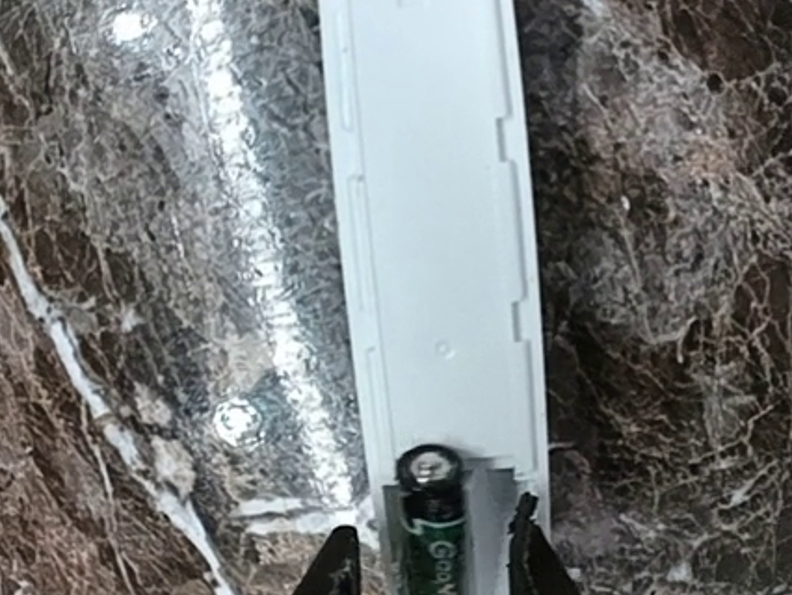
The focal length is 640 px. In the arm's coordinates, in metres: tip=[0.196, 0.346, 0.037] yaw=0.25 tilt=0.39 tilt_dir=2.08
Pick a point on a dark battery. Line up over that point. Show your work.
Dark battery: at (434, 547)
Spot straight below the gripper: (434, 551)
Offset right in the image ≈ 0.001 m
Offset up in the image ≈ 0.003 m
Image right, in the arm's axes = (cos(yaw), sin(yaw)) = (cos(0.25), sin(0.25)) = (0.969, 0.247)
Image up, in the arm's axes = (-sin(yaw), cos(yaw)) = (-0.247, 0.969)
Move = offset right × image right + offset up × image up = 0.001 × (0.969, 0.247) + 0.003 × (-0.247, 0.969) = (0.000, 0.003) m
Goal = tip + move = (0.196, 0.346) + (0.000, 0.003) = (0.196, 0.349) m
Length of the move = √(0.000² + 0.003²) = 0.003 m
Lined up before the move (within 0.02 m)? 0.003 < 0.02, so yes
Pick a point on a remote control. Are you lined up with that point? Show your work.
Remote control: at (422, 153)
Spot straight below the gripper: (434, 551)
Offset right in the image ≈ -0.002 m
Offset up in the image ≈ 0.062 m
Image right, in the arm's axes = (cos(yaw), sin(yaw)) = (cos(0.25), sin(0.25)) = (0.969, 0.247)
Image up, in the arm's axes = (-sin(yaw), cos(yaw)) = (-0.247, 0.969)
Move = offset right × image right + offset up × image up = -0.002 × (0.969, 0.247) + 0.062 × (-0.247, 0.969) = (-0.017, 0.060) m
Goal = tip + move = (0.196, 0.346) + (-0.017, 0.060) = (0.179, 0.406) m
Length of the move = √((-0.017)² + 0.060²) = 0.062 m
Lined up (within 0.02 m)? 0.062 ≥ 0.02, so no
